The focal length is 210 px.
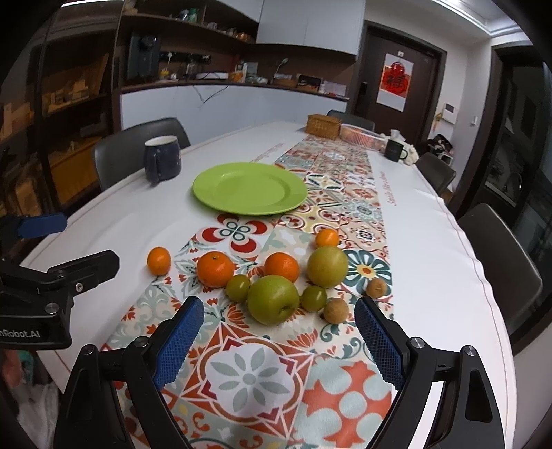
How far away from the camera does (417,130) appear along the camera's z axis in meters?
1.848

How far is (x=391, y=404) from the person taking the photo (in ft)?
0.455

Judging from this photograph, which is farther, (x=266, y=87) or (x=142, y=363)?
(x=266, y=87)

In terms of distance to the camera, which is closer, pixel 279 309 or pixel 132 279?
pixel 279 309

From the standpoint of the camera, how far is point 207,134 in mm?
1336

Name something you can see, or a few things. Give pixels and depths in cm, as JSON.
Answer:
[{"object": "big green apple", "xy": [273, 299], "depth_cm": 18.1}, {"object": "dark blue mug", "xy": [162, 162], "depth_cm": 37.9}, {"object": "small orange", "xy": [159, 260], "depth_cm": 21.5}, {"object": "green plate", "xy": [249, 188], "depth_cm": 40.7}]

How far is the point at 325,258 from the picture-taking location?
0.756 feet

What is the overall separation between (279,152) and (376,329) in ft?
2.087

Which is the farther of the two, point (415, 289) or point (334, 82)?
point (334, 82)

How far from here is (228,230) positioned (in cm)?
30.9

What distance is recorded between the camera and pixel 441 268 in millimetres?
308

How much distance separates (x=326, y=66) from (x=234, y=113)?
1.160 m

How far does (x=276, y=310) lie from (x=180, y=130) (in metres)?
0.691

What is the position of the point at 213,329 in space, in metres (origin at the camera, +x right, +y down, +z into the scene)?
(-0.065, 0.090, 0.189)

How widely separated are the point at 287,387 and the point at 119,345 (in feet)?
0.554

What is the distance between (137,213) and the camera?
31.0 centimetres

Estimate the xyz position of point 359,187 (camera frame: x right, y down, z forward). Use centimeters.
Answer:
(20.6, -13.0, 51.1)

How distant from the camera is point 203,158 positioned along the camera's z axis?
53.2 centimetres
